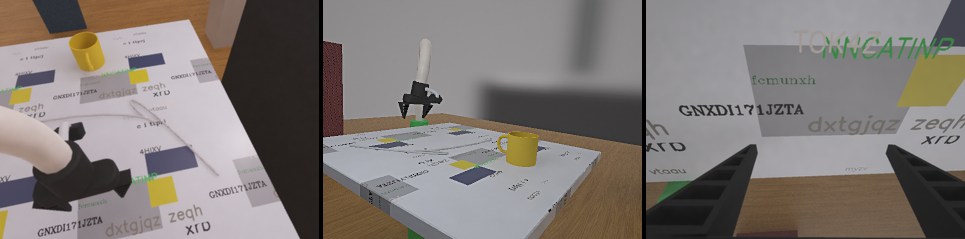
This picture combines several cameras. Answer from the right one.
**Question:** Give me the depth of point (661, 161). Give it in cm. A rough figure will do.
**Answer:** 22 cm.

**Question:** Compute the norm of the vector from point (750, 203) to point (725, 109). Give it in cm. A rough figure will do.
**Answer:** 181 cm.

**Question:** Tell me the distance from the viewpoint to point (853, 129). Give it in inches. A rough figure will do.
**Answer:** 8 in.

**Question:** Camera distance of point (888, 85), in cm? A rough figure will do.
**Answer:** 16 cm.

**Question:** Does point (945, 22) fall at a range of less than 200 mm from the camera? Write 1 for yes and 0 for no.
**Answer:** 1

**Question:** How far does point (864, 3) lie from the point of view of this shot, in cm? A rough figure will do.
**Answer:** 12 cm.

